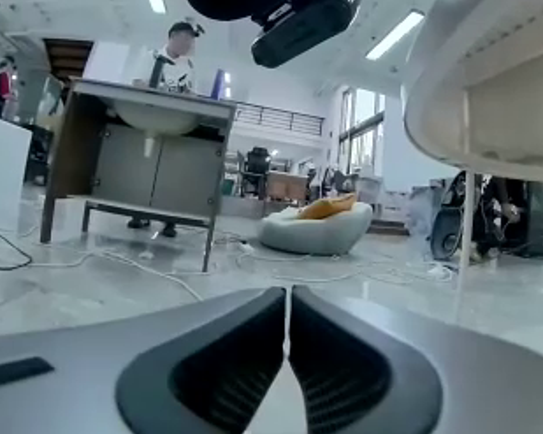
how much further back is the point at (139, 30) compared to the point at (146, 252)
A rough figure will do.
The point at (139, 30) is 8ft farther back.
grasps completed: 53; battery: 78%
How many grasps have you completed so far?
I have completed 53 grasps so far.
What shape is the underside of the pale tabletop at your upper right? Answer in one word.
Round
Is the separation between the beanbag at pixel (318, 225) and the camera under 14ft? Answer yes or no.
Yes
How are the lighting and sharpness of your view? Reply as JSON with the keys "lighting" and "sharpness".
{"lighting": "bright", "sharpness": "slightly soft"}
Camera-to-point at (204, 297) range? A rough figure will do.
Somewhere near 3ft.
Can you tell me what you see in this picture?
My gripper's closed jaws point into a bright, open indoor space with furniture, loose cables on a shiny floor and a person in a dark cap standing behind a desk.
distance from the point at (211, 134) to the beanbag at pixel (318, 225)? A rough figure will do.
About 3ft.
